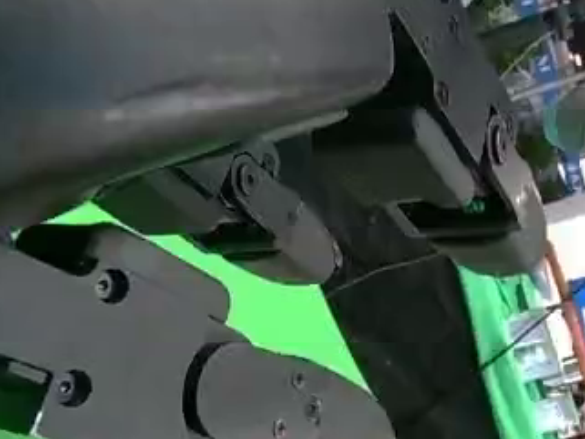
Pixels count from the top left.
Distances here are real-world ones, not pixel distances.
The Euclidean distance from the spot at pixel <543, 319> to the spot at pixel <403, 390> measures 22 cm.
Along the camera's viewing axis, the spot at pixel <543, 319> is 96 cm out.
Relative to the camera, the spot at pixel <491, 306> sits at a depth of 92 cm.
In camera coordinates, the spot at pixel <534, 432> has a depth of 96 cm.
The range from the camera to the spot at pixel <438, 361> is 96 cm.
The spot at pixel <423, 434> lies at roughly 100 cm from the camera.
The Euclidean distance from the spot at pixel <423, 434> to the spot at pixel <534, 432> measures 16 cm.
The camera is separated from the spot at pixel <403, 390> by 98 cm.
